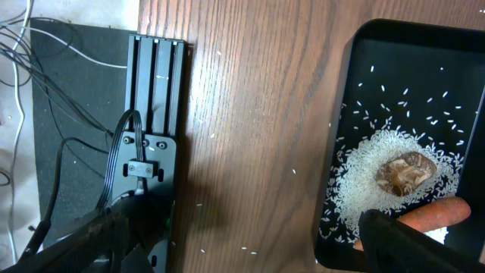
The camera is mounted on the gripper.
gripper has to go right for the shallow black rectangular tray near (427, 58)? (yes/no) Yes
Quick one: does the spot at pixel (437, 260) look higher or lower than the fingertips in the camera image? The spot at pixel (437, 260) is lower in the camera image.
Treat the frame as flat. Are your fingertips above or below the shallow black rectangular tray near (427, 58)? In the frame, the fingertips are below the shallow black rectangular tray near (427, 58).
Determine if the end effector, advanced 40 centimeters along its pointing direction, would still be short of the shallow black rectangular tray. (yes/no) No
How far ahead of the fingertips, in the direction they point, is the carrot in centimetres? The carrot is 14.2 centimeters ahead.
